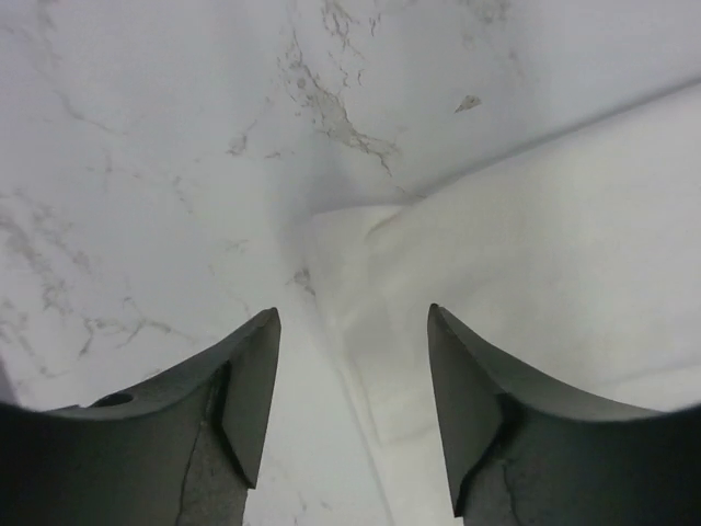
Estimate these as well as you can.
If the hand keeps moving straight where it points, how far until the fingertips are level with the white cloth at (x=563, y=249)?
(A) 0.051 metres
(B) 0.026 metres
A
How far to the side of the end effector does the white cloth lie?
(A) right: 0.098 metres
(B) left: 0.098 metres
A
